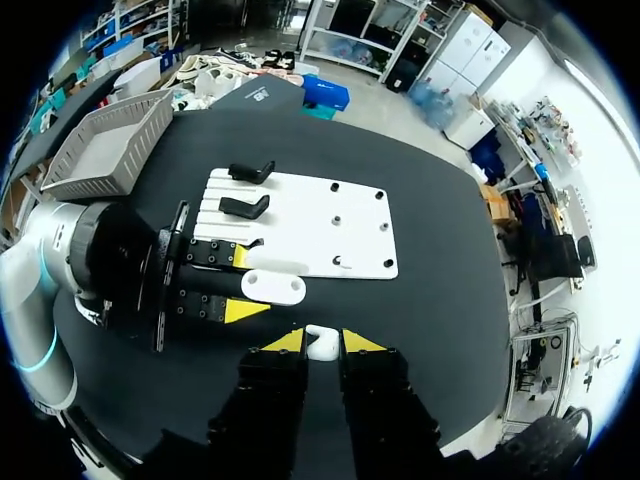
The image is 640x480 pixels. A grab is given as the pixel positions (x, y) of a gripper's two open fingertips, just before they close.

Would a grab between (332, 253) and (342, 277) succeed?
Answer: Yes

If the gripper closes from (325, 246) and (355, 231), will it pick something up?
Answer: No

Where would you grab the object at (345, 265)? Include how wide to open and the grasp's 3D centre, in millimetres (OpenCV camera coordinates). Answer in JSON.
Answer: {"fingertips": [[322, 248], [353, 283]], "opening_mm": 63, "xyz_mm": [19, 19, 279]}

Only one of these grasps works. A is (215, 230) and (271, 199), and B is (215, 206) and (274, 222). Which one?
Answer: B

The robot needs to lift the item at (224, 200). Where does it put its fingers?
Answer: [[242, 226], [246, 199]]

